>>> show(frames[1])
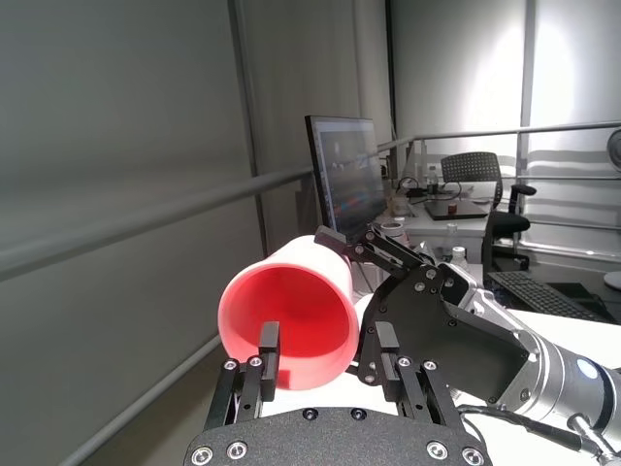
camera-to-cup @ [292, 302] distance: 9.5 inches
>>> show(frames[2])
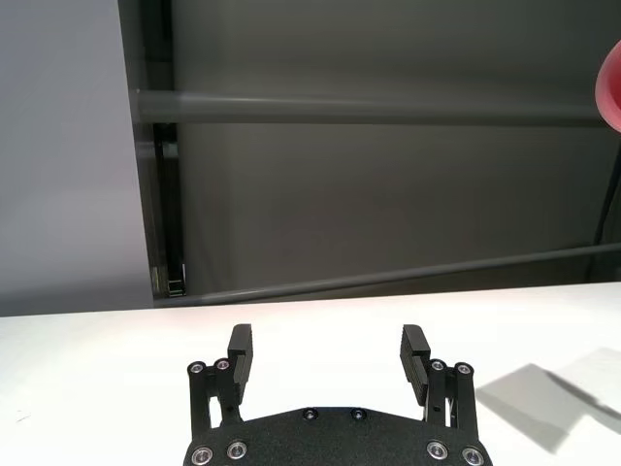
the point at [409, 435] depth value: 4.0 inches
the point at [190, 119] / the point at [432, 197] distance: 26.9 inches
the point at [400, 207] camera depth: 39.5 inches
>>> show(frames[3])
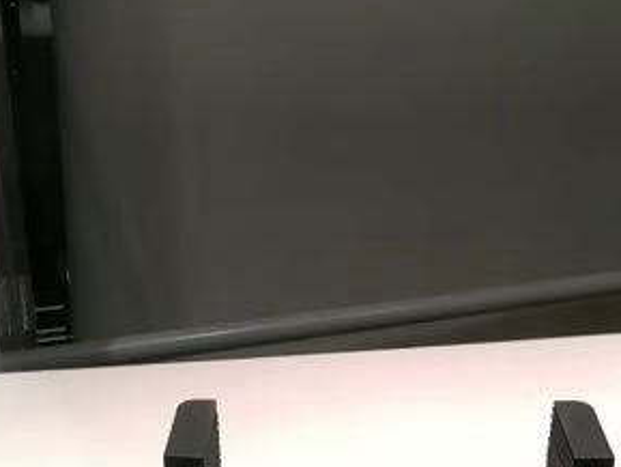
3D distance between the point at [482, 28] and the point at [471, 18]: 0.7 inches
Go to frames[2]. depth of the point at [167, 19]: 30.4 inches
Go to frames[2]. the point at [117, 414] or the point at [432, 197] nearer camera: the point at [117, 414]
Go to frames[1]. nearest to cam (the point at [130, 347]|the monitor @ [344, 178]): the point at [130, 347]
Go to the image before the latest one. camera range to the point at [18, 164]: 16.3 inches
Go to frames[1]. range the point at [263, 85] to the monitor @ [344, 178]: 22.3 inches
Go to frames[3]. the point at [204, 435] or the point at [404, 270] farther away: the point at [404, 270]
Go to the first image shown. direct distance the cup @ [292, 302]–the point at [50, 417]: 30.9 inches
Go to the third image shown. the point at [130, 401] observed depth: 17.2 inches
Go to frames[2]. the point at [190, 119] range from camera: 23.1 inches
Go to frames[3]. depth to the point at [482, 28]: 35.9 inches
